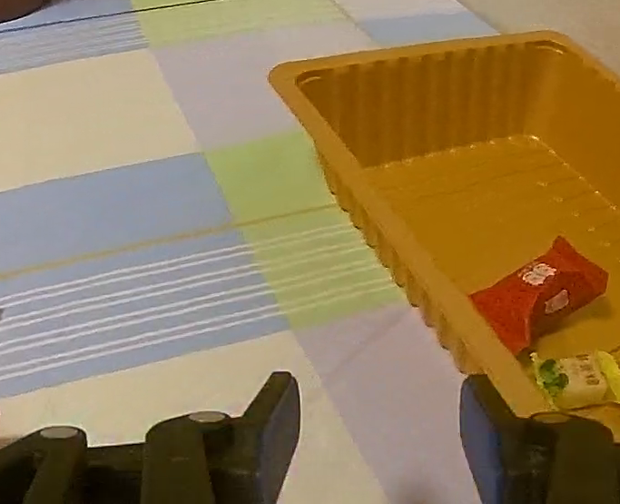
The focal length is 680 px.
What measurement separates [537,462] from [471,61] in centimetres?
33.8

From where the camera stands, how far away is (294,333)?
309 millimetres

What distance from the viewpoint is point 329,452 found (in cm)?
26.5

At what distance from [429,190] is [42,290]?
22.2cm

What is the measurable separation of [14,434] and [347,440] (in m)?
0.140

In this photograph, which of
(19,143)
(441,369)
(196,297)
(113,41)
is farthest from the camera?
(113,41)

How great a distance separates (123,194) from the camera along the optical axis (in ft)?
1.226

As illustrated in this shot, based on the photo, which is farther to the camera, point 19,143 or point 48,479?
point 19,143

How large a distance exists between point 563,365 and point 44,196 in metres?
0.291

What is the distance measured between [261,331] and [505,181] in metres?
0.185

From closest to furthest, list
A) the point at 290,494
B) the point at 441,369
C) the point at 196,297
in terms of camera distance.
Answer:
the point at 290,494 < the point at 441,369 < the point at 196,297

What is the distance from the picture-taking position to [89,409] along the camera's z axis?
273 millimetres

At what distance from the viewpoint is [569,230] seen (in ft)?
1.217

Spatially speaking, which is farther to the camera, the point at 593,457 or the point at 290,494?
the point at 290,494

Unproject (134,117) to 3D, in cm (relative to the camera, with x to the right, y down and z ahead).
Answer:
(-11.6, -8.7, 43.1)

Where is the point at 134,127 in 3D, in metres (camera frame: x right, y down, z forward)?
(-0.114, -0.079, 0.422)

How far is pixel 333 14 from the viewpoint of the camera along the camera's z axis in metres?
0.554

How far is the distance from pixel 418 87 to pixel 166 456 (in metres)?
0.329

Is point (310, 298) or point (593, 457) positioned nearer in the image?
point (593, 457)

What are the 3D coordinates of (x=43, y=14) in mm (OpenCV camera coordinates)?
(-238, -203, 538)

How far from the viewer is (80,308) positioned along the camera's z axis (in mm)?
313

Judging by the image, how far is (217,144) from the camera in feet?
1.353

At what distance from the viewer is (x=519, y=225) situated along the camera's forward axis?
37.1 centimetres
